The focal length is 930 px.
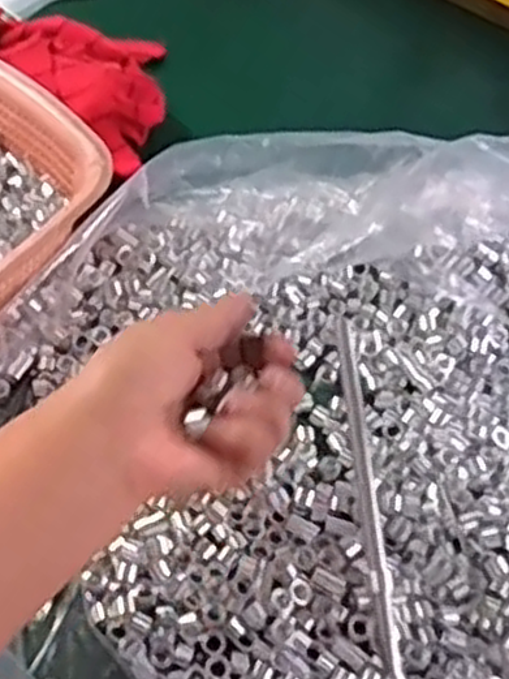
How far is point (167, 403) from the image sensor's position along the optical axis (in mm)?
412

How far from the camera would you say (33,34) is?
0.645 metres

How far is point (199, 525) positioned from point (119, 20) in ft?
2.219

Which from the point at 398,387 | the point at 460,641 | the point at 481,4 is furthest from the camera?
the point at 481,4

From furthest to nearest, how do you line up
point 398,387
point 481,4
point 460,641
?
point 481,4 → point 398,387 → point 460,641

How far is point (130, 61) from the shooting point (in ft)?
2.236

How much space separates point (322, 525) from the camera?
0.508 m

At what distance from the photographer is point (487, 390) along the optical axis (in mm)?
571

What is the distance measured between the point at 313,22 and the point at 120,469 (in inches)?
28.65

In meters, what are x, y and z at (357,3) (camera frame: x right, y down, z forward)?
(0.105, -0.349, 0.966)

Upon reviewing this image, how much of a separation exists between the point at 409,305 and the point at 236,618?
22.6cm

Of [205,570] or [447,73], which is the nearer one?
[205,570]

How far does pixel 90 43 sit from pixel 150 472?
391 mm

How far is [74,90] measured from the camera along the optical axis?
2.066ft

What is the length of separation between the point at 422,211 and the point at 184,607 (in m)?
0.289

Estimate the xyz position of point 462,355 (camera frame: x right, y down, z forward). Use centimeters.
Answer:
(12.3, 0.8, 57.6)

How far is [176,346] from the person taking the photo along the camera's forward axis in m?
0.417

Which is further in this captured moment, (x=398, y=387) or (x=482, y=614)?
(x=398, y=387)

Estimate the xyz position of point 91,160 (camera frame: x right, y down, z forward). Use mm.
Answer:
(-98, -108, 551)

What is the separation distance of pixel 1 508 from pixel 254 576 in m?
0.161

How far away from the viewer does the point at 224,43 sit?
1.018 metres

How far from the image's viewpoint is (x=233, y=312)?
45.3 centimetres

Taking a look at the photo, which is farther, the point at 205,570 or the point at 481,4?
the point at 481,4
